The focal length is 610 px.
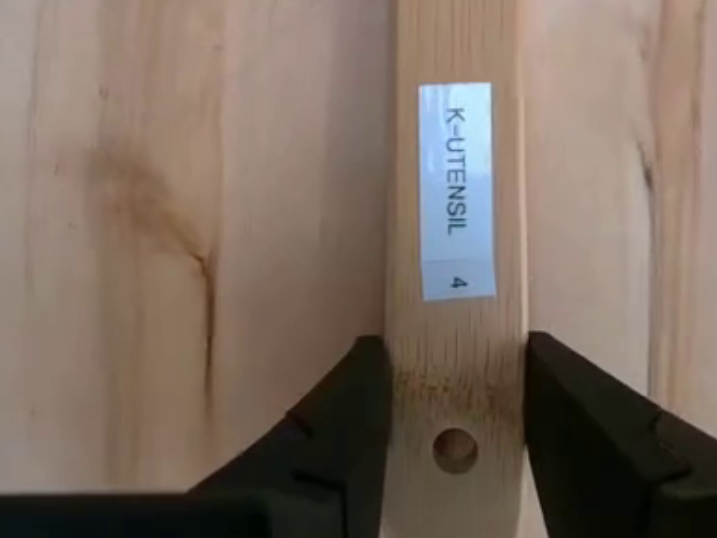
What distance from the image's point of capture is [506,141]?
89mm

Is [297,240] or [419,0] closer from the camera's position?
[419,0]

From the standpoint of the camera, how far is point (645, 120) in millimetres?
103

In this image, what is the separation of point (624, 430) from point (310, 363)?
2.36 inches

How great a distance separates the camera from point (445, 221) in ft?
0.293

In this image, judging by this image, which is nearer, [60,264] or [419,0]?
[419,0]

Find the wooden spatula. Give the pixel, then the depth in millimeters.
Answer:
(452,197), 89 millimeters

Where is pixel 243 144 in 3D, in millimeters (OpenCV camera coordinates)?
(-21, -23, 111)

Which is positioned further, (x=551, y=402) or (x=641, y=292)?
(x=641, y=292)

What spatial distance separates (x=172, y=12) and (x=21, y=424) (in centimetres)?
8.3

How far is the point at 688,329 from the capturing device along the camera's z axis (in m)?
0.105

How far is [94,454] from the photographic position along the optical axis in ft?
0.389

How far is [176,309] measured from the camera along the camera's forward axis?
115mm

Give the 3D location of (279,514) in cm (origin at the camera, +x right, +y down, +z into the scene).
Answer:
(-0.5, 1.6, 3.9)

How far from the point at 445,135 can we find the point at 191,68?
0.051m

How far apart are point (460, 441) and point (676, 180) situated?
2.37 inches

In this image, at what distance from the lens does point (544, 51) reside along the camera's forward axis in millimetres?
104

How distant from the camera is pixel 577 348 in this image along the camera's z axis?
0.352ft
